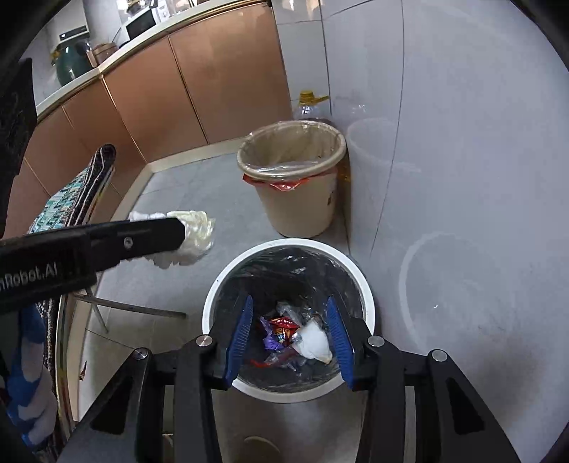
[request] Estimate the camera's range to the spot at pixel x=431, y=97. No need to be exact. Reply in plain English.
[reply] The spot at pixel x=431, y=97 is at a depth of 101 millimetres.
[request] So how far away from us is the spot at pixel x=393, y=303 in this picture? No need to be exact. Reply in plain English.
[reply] Looking through the camera, the spot at pixel x=393, y=303 is about 243 millimetres away.
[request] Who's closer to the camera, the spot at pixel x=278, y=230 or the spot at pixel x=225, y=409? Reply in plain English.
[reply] Looking at the spot at pixel x=278, y=230 and the spot at pixel x=225, y=409, what sits nearer the lens is the spot at pixel x=225, y=409.
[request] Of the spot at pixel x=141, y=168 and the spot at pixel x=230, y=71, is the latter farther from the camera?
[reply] No
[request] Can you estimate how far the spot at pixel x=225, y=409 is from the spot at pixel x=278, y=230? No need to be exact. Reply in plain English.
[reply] Going straight from the spot at pixel x=278, y=230 to the spot at pixel x=225, y=409 covers 537 millimetres.
